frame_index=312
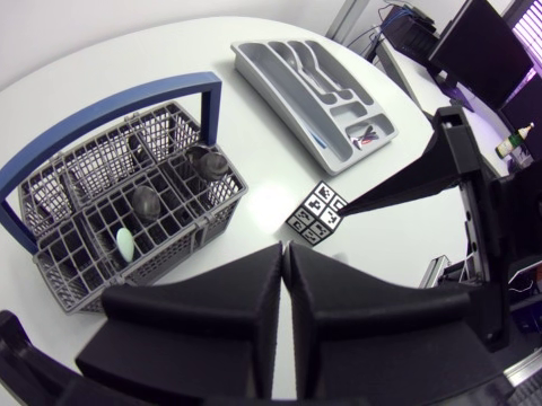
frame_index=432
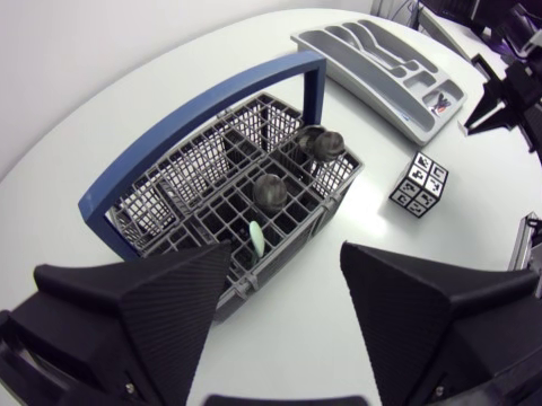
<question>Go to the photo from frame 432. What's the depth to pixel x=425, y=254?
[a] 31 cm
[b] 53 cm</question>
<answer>a</answer>
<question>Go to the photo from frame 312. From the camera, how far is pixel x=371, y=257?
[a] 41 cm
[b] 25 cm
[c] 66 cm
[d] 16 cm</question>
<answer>a</answer>
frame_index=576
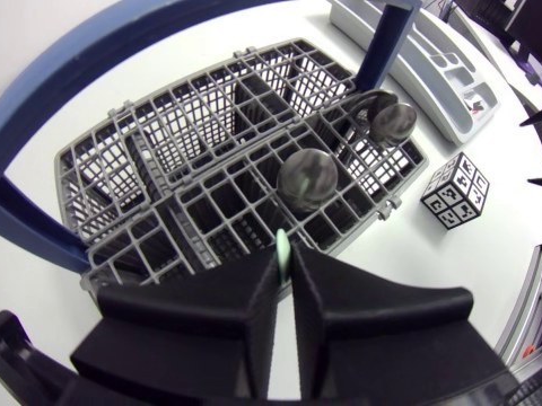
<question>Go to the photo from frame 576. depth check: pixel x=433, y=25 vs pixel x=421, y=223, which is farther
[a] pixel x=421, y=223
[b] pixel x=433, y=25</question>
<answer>b</answer>
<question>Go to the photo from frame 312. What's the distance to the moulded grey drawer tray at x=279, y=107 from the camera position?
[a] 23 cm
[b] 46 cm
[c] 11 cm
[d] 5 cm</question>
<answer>b</answer>
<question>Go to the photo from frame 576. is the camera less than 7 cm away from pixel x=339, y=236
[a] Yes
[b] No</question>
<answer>b</answer>
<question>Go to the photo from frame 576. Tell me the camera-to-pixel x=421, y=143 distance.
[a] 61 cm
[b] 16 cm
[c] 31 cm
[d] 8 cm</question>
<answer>c</answer>
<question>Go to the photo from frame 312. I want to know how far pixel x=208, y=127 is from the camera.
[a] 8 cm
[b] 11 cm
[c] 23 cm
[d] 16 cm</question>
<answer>c</answer>
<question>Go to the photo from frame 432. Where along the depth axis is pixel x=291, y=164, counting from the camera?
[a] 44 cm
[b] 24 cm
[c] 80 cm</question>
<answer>b</answer>
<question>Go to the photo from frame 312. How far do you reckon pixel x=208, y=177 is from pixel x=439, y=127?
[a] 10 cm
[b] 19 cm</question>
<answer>b</answer>
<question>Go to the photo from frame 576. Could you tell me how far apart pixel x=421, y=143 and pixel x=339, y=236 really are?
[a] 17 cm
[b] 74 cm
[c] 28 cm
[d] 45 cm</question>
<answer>c</answer>
